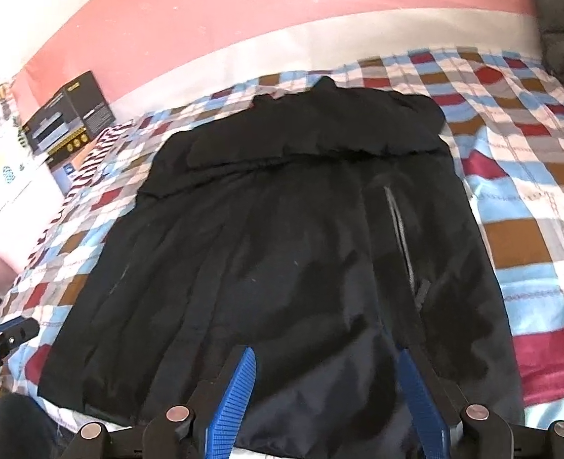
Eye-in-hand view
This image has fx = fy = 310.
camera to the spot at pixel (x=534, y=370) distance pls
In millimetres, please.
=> 167 millimetres.
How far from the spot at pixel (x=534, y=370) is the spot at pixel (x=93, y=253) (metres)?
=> About 0.652 metres, straight-line.
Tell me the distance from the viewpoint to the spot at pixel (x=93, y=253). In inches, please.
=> It's 19.9 inches away.
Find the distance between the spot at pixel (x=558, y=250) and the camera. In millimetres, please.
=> I'd say 240 millimetres.
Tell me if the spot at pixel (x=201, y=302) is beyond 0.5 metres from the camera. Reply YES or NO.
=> NO
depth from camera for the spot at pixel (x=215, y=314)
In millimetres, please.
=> About 260 millimetres.
